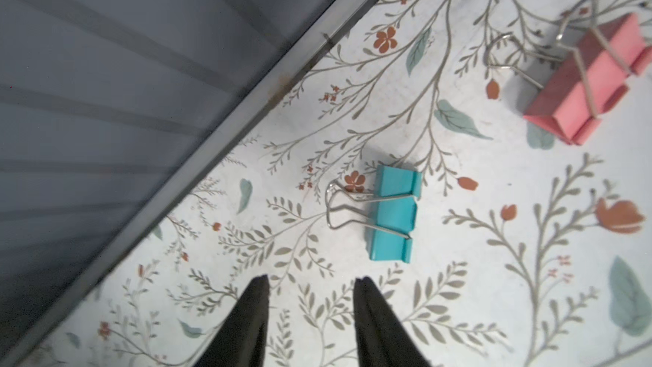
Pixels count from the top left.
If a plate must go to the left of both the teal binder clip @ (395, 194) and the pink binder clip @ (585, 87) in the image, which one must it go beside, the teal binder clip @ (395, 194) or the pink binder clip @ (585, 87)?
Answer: The teal binder clip.
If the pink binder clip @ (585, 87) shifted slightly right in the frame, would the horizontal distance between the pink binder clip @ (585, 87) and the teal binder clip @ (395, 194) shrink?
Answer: No.
